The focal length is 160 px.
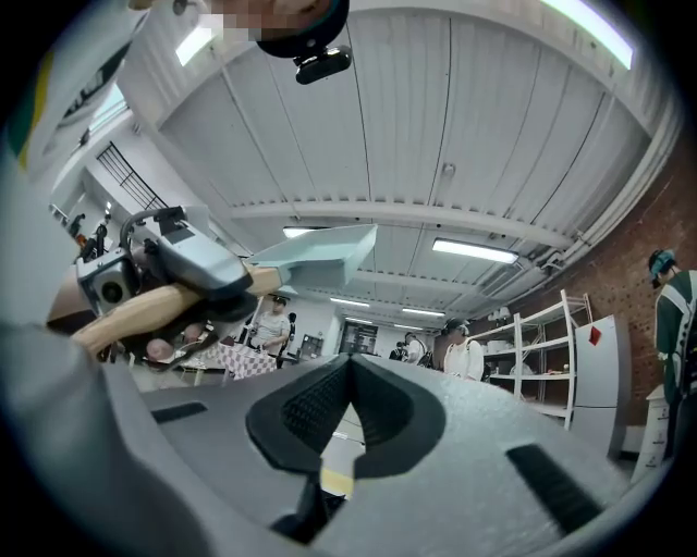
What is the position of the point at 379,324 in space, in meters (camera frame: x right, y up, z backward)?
(0.988, -1.724, -5.466)

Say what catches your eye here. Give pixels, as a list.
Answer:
- pan (316, 255)

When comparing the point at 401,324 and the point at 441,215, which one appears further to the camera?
the point at 401,324

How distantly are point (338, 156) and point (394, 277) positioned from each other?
8.848 ft

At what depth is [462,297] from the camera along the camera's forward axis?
353.4cm

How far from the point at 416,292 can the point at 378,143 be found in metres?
3.528

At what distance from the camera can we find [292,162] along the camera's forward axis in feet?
5.586

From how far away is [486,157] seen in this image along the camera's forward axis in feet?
3.653

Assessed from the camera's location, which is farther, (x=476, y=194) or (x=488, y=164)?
(x=476, y=194)

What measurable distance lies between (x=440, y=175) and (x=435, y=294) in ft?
10.467

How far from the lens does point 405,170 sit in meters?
1.540

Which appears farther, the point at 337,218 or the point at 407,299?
the point at 407,299

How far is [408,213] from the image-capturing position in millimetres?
1840

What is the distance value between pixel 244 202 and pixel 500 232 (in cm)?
393.3

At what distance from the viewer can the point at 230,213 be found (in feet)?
8.426

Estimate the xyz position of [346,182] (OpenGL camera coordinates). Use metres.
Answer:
(-0.049, 1.131, -1.844)

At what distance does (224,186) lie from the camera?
216.8 centimetres

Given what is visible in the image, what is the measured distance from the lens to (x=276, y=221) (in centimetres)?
280.6
